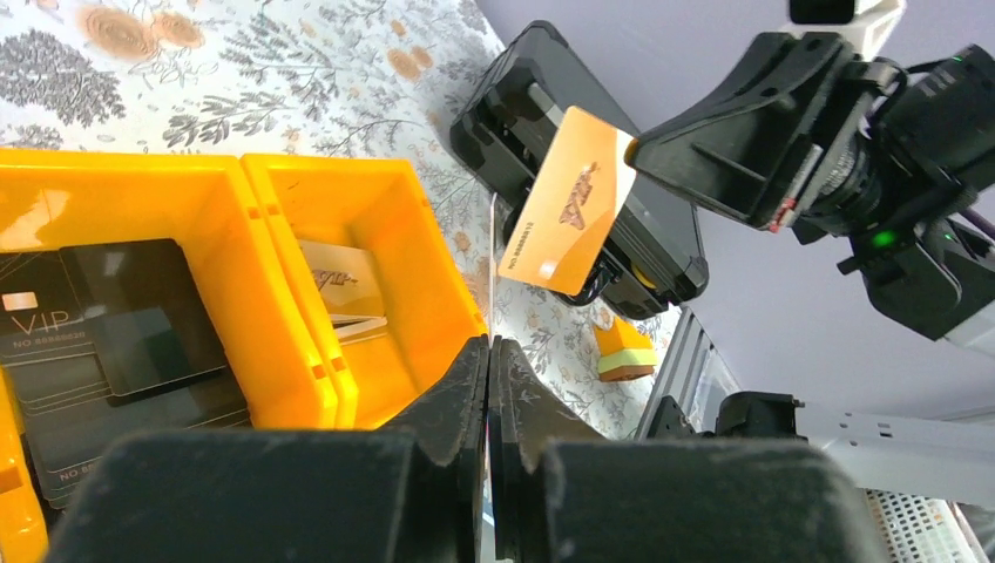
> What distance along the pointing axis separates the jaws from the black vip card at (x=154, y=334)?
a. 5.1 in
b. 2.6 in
b
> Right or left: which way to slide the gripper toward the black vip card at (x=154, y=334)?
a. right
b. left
b
